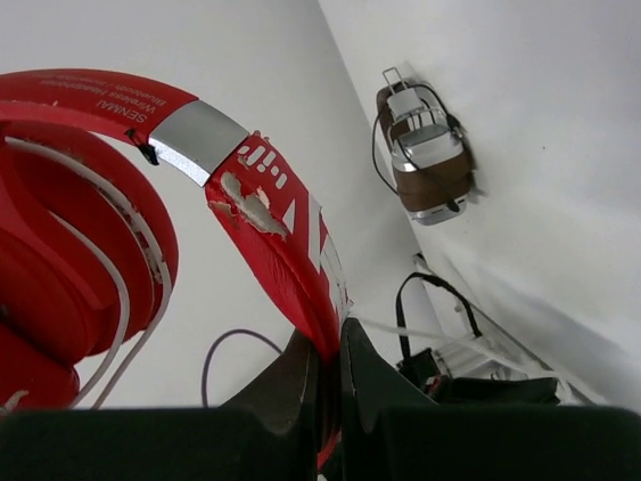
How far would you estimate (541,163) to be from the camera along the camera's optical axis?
0.32 metres

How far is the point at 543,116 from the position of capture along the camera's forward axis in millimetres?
294

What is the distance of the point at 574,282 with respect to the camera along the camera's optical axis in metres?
0.35

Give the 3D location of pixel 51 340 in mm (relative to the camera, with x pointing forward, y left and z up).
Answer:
(148, 88, -33)

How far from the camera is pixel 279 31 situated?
32.54 inches

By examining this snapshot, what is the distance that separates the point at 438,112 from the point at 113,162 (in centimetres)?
36.9

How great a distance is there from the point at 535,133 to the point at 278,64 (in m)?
0.63

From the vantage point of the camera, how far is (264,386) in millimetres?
84

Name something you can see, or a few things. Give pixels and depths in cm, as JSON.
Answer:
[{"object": "red headband", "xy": [274, 214], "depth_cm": 9.8}, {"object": "earcup", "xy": [121, 295], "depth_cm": 15.3}]

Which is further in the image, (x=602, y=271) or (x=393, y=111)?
(x=393, y=111)

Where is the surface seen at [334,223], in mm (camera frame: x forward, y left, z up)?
(937, -29, 34)

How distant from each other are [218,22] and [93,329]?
789 millimetres

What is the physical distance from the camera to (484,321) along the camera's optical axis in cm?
63.1

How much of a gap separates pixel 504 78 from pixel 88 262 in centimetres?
29.8

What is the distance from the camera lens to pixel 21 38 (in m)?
0.78

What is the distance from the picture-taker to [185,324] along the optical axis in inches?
34.83

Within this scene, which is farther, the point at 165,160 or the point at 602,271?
the point at 602,271

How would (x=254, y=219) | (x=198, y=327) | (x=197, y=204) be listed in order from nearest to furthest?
1. (x=254, y=219)
2. (x=197, y=204)
3. (x=198, y=327)
